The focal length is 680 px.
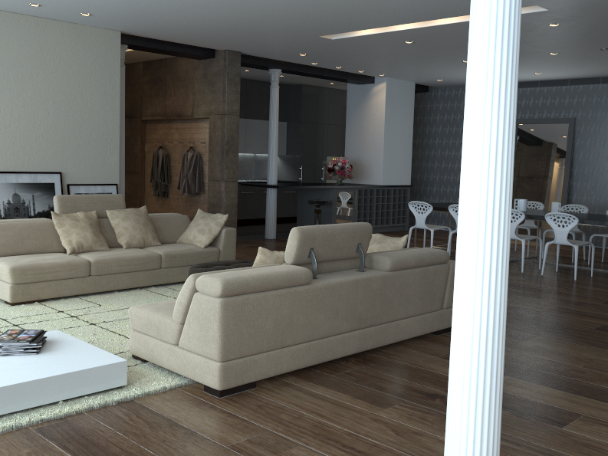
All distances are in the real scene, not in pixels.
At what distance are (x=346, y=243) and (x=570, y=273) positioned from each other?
208 inches

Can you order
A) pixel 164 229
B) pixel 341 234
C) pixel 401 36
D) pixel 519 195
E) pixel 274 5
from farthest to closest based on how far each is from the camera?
1. pixel 519 195
2. pixel 401 36
3. pixel 164 229
4. pixel 274 5
5. pixel 341 234

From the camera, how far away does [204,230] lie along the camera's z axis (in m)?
7.62

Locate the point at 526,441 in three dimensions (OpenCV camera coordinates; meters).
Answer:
(1.13, 1.09, 3.48)

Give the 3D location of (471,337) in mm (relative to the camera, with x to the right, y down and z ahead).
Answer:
(552, 360, 2243)

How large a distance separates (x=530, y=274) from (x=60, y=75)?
6.46 metres

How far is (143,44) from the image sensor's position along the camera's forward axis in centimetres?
948

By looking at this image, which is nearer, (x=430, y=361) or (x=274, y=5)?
(x=430, y=361)

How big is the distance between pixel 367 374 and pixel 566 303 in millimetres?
3390

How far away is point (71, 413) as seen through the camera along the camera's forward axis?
3652mm

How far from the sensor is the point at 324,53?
1021cm

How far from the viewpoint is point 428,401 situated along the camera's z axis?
13.2 feet

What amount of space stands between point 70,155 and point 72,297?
108 inches

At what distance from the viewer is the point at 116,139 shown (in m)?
9.00

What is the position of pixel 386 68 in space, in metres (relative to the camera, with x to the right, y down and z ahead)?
(1.42, -2.75, 11.68)

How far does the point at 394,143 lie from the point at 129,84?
16.7 feet

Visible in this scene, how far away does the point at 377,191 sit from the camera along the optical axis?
522 inches

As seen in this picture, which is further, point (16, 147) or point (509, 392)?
point (16, 147)

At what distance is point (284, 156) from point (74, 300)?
909cm

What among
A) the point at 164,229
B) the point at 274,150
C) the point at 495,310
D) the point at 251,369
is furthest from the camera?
the point at 274,150

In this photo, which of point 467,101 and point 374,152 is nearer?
point 467,101

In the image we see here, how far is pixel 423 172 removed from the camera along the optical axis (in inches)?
575

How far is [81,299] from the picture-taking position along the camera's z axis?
252 inches
